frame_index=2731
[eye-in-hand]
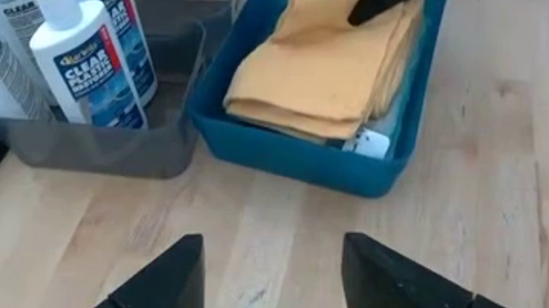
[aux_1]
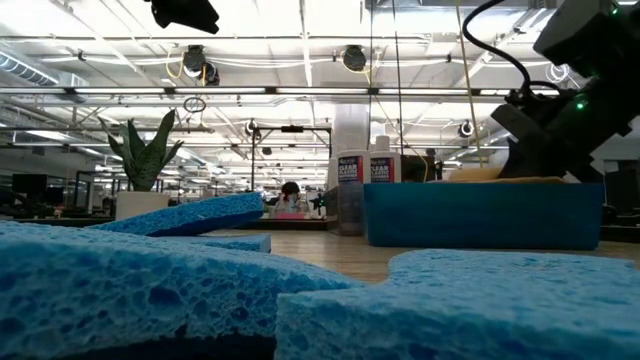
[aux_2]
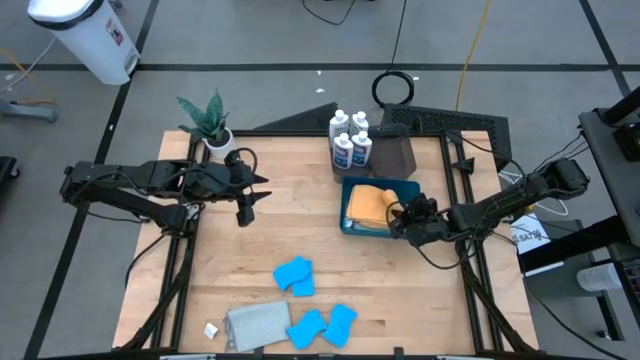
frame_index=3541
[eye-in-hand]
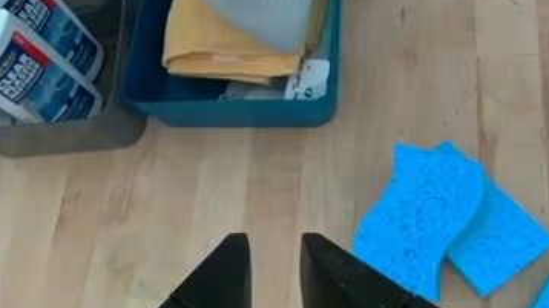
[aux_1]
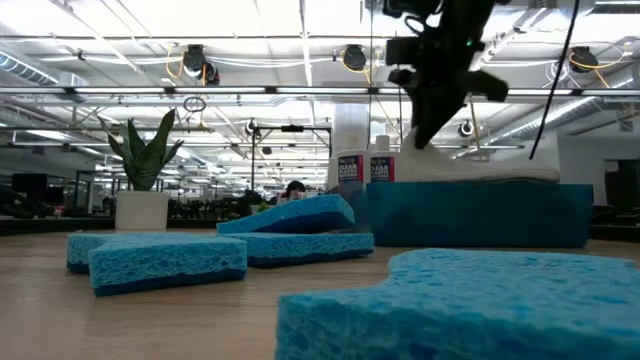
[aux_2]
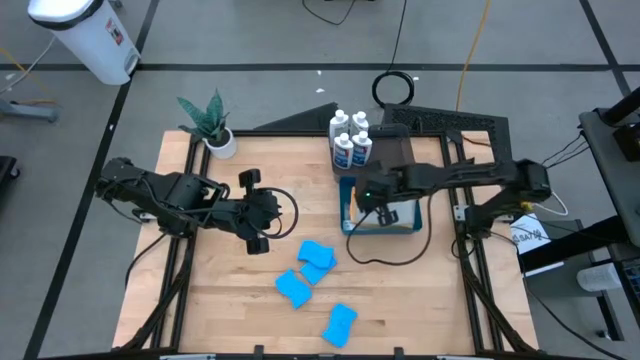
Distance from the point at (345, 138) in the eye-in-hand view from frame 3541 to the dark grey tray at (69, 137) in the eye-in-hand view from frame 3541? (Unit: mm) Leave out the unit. 251
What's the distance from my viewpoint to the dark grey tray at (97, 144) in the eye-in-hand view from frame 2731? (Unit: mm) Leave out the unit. 414
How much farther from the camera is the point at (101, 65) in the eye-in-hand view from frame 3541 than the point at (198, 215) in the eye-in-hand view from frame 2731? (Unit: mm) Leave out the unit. 80
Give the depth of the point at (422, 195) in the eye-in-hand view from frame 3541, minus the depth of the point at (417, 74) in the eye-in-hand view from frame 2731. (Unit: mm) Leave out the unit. -96
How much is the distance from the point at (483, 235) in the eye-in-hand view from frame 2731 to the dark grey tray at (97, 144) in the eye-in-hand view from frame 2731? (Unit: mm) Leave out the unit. 327
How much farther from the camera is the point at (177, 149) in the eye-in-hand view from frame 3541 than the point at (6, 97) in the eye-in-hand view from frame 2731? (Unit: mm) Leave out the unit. 72
